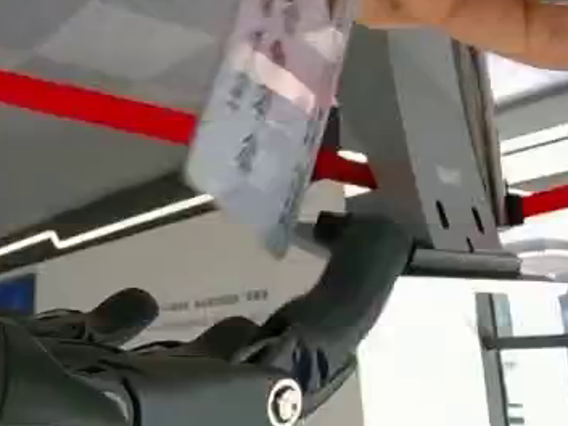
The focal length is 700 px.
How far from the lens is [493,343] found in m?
3.86

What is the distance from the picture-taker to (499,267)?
1224 mm

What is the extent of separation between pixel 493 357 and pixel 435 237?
2971mm

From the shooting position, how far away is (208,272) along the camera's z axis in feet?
13.29

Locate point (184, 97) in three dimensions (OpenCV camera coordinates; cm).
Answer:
(-46.1, -53.3, 315.1)

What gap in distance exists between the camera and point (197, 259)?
4139 mm

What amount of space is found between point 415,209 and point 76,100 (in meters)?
0.56

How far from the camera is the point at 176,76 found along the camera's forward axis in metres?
2.92

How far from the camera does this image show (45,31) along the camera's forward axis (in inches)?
95.25

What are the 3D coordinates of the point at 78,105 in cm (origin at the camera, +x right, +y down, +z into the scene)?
(-27.7, -14.5, 90.9)

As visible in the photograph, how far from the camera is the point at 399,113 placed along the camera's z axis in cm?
119.2

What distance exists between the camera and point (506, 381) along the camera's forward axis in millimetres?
3862

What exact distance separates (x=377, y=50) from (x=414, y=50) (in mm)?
83

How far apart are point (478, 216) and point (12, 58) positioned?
2.05 m
